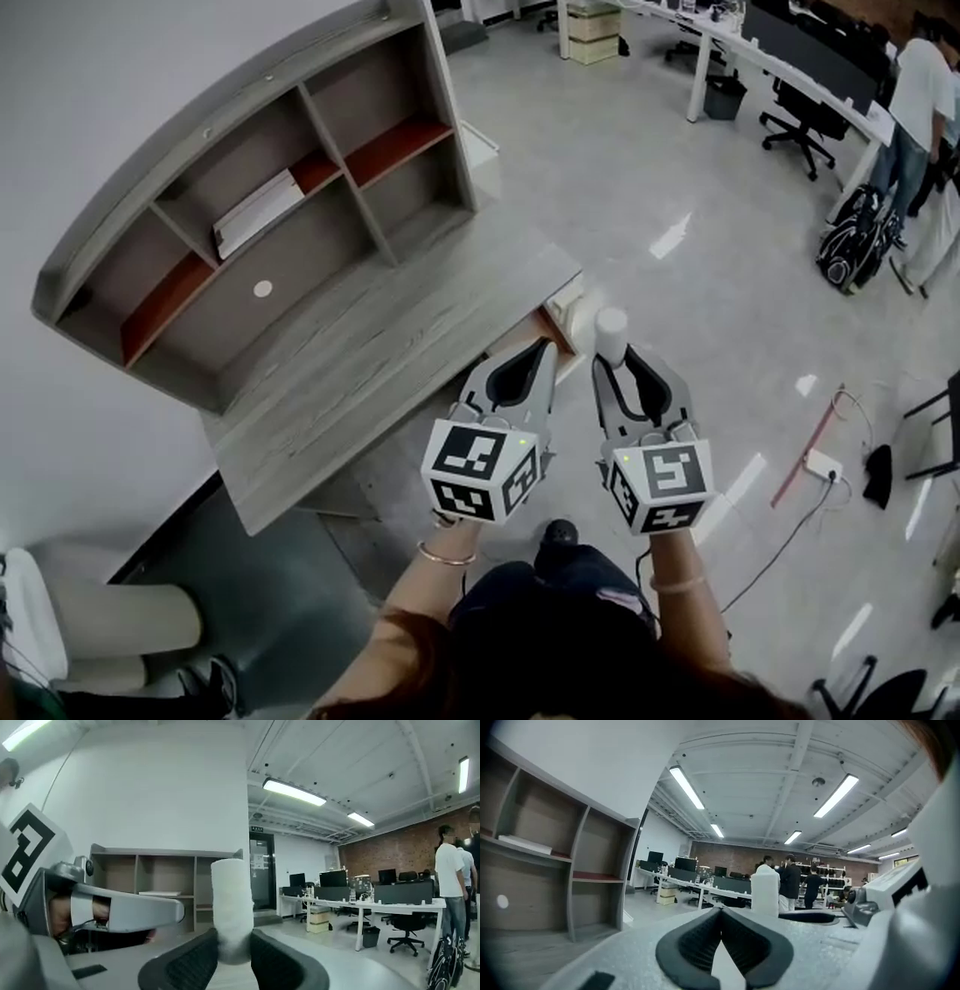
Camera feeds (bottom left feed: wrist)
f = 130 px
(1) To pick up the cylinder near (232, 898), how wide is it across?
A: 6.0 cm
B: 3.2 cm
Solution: B
